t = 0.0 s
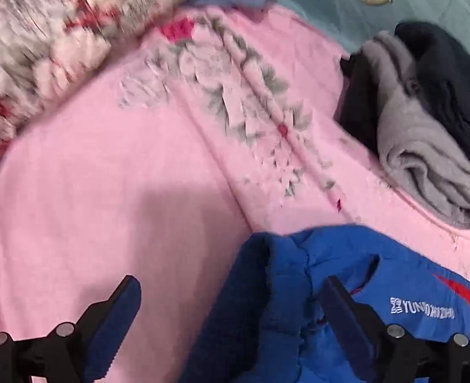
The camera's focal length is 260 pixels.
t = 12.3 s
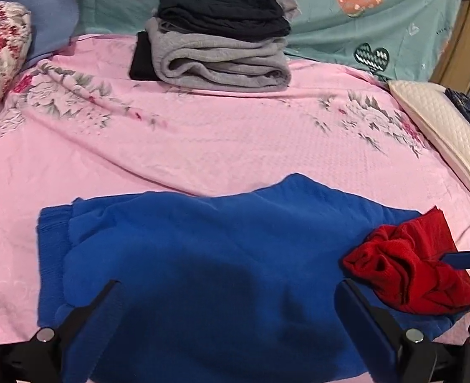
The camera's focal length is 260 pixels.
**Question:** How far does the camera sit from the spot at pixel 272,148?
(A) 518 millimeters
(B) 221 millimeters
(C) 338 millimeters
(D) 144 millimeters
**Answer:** C

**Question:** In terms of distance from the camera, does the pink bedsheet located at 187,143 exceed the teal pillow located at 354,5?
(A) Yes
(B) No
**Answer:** B

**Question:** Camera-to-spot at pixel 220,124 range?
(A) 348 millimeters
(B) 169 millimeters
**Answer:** A

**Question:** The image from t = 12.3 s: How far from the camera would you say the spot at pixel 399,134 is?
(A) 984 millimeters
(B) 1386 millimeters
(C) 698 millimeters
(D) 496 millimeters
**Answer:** D

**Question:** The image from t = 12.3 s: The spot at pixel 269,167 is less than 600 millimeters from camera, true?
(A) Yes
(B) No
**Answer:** A

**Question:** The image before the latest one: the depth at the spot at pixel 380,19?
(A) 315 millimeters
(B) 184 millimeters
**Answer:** A

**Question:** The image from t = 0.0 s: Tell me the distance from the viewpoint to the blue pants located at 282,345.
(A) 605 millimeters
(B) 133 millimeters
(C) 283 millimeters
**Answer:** B

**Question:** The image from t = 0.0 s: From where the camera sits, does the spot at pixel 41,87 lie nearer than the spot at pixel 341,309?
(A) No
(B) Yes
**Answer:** A

